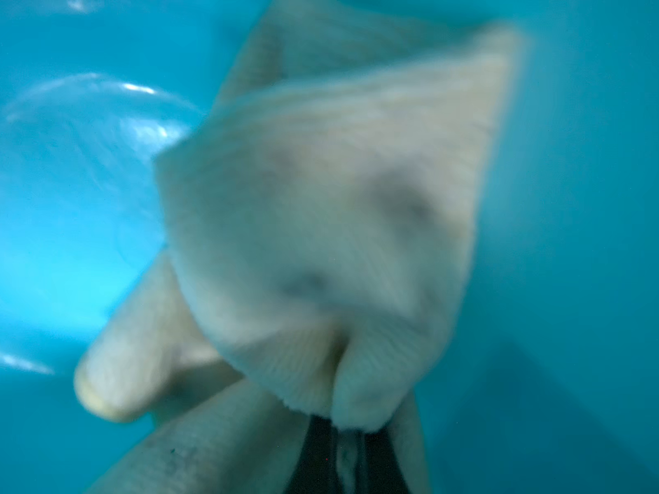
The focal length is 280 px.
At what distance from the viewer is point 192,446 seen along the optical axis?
77 mm

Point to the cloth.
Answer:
(323, 222)

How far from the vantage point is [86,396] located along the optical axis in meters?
0.10

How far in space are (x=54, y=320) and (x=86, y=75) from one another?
81 millimetres

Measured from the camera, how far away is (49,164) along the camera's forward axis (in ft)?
0.30

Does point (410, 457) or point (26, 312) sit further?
point (26, 312)

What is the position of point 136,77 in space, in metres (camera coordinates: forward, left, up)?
(0.090, 0.060, 0.050)

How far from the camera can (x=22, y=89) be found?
3.35 inches

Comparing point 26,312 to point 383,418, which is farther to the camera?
point 26,312

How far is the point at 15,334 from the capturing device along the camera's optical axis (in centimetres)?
10.6

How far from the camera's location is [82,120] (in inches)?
3.60

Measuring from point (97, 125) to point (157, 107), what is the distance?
1.9cm

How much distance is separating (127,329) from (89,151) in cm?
5.5

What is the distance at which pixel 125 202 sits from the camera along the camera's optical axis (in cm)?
10.1

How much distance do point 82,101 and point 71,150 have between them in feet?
0.05

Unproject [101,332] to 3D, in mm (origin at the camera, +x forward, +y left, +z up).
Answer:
(97, 76, -27)

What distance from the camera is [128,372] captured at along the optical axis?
0.310 ft
